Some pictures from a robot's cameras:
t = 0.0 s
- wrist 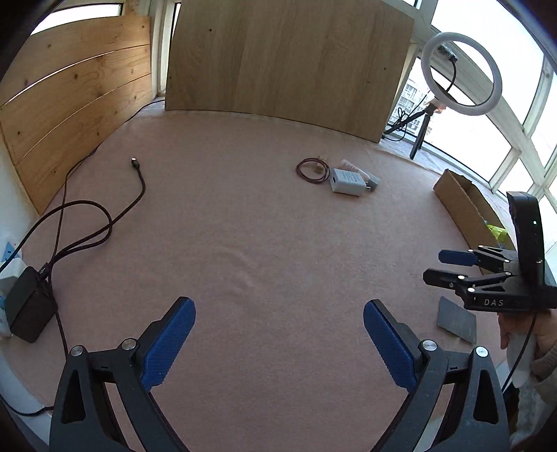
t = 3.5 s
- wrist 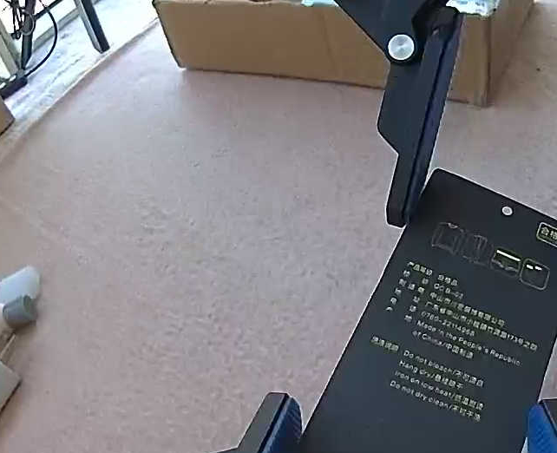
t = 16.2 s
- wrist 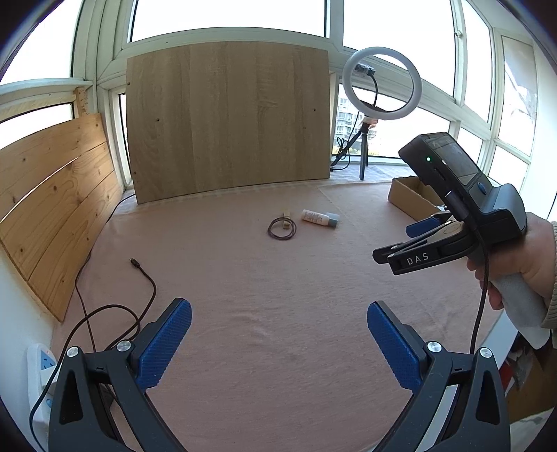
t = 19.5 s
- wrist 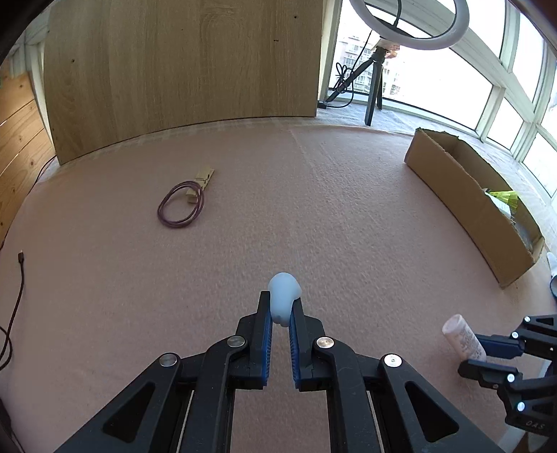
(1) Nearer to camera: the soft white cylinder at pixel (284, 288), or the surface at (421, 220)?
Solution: the soft white cylinder at pixel (284, 288)
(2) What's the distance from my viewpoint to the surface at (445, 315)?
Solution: 14.5 cm
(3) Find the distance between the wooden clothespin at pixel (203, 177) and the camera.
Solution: 22.6 cm
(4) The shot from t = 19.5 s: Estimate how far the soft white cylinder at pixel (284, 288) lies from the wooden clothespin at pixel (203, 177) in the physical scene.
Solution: 16.8 cm
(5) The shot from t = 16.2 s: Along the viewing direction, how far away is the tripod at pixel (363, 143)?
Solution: 61.5 cm
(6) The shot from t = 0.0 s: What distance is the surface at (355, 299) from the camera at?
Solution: 19.6 cm
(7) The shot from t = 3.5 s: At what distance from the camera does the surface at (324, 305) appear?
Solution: 24.2 cm
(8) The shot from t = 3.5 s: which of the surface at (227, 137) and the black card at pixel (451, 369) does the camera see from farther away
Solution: the surface at (227, 137)
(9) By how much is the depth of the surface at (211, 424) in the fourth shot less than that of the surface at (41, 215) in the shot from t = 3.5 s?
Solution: 32.0 cm
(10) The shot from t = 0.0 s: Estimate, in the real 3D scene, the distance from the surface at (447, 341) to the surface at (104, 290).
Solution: 37.9 cm
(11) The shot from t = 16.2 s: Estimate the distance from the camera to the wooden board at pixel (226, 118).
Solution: 46.2 cm
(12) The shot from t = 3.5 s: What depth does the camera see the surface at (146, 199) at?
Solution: 32.9 cm
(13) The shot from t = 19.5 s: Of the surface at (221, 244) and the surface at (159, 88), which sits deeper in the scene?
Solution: the surface at (159, 88)
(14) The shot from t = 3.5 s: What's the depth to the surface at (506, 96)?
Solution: 30.3 cm
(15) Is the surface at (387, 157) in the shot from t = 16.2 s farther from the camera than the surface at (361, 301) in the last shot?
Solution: yes
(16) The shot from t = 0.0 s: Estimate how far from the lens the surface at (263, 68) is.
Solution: 36.3 cm
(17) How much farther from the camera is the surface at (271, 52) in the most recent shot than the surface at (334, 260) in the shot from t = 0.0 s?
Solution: 7.3 cm
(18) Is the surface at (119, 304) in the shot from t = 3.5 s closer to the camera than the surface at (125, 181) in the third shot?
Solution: yes
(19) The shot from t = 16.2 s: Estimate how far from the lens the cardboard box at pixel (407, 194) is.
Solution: 45.2 cm
